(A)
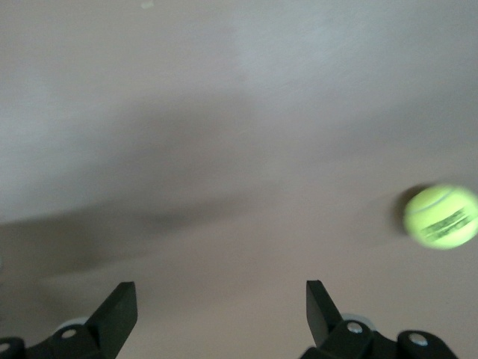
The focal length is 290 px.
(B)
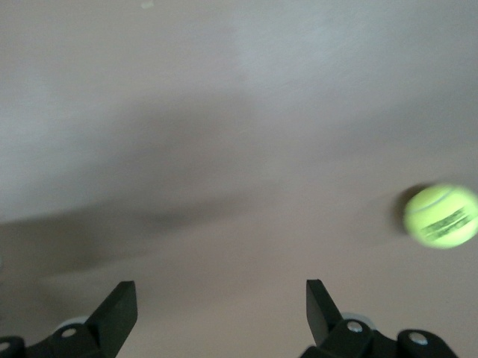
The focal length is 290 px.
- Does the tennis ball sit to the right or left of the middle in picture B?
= right
